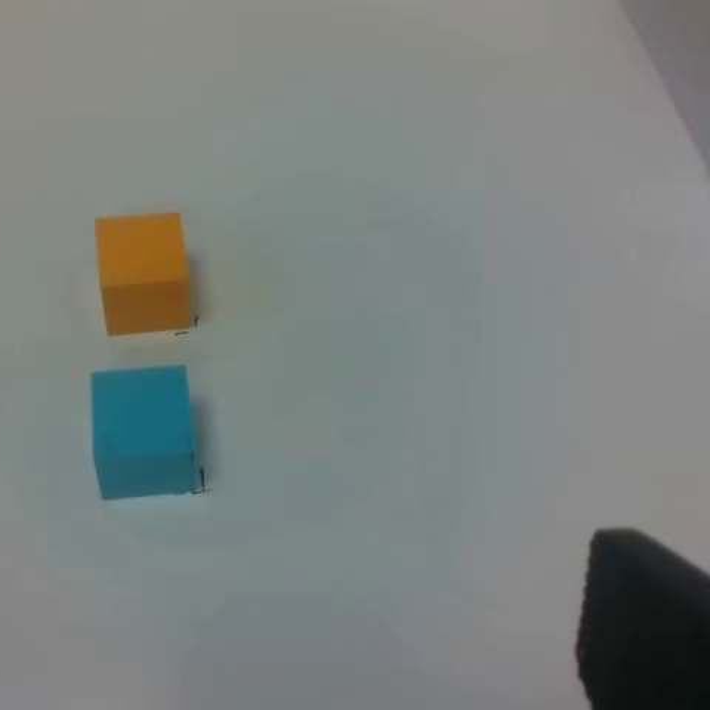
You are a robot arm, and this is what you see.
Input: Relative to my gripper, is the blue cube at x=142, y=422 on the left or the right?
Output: Left
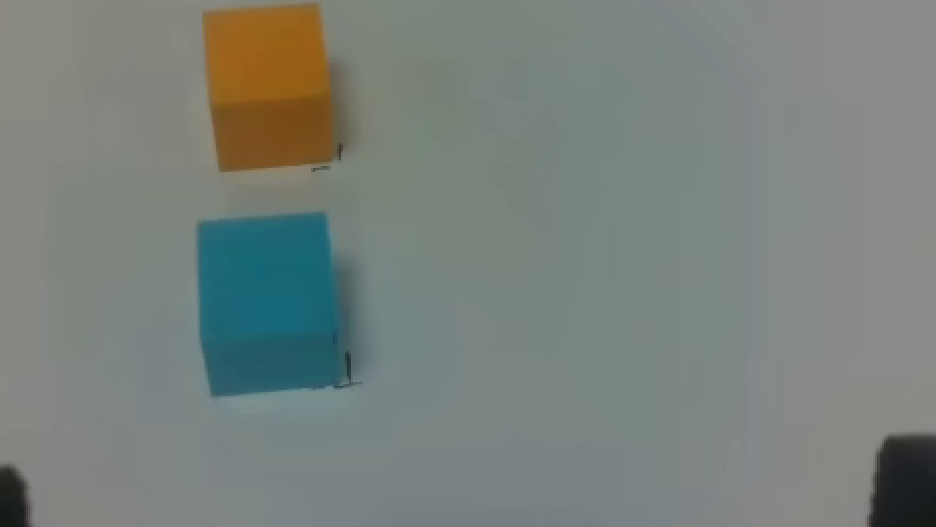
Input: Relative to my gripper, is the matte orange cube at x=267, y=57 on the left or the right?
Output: Left
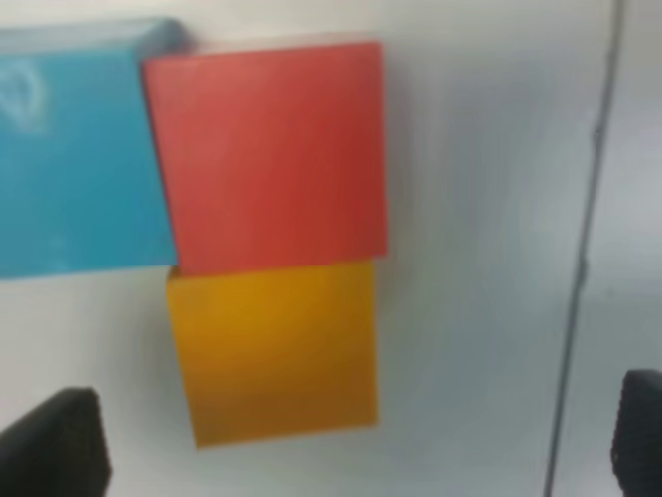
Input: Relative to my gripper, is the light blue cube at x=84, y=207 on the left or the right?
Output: Left
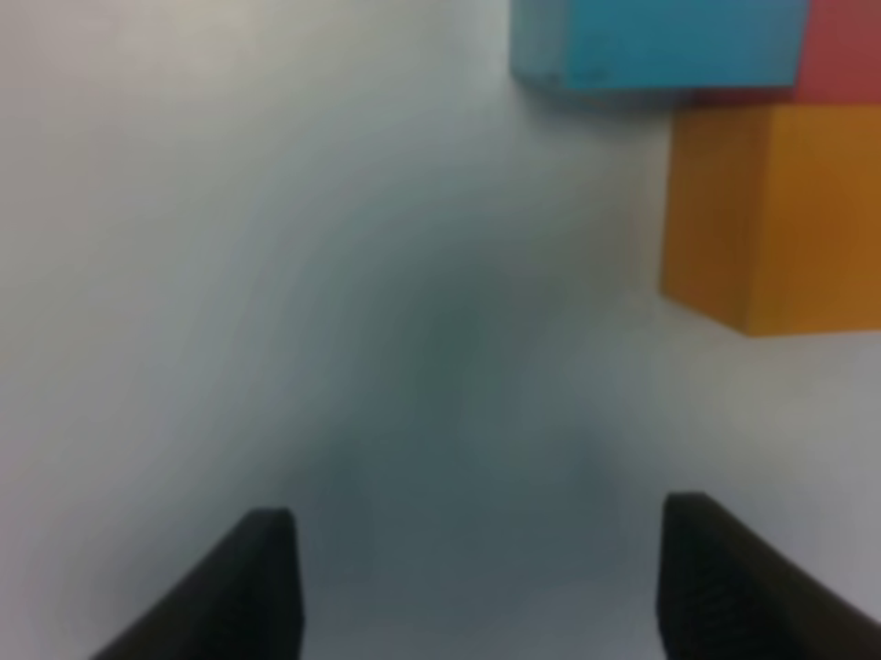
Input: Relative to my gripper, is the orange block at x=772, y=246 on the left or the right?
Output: Right
